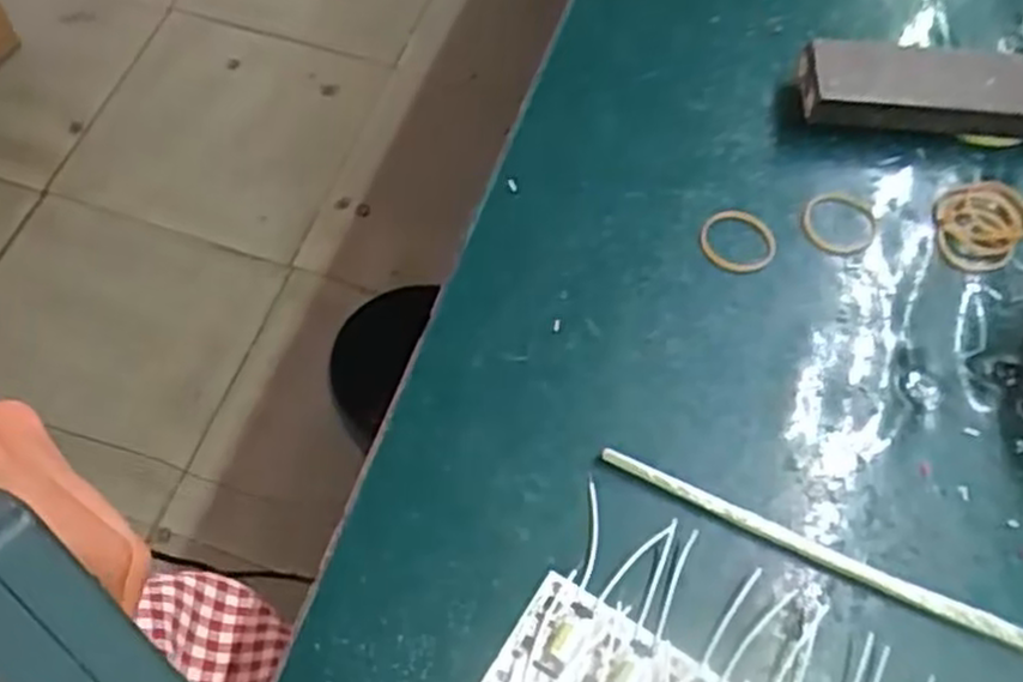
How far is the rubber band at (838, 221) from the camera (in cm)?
35.4
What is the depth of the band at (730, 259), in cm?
35.4
